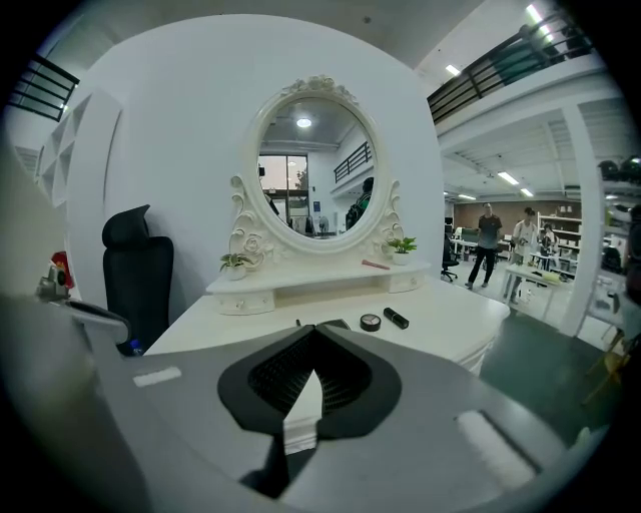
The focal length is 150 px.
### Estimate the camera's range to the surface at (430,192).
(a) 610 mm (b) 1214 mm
a

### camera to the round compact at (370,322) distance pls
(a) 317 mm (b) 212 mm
a

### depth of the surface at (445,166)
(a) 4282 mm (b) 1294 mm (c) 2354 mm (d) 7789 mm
c

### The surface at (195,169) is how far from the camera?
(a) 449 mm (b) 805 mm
a

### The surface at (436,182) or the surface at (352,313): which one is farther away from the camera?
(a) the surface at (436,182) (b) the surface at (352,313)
a

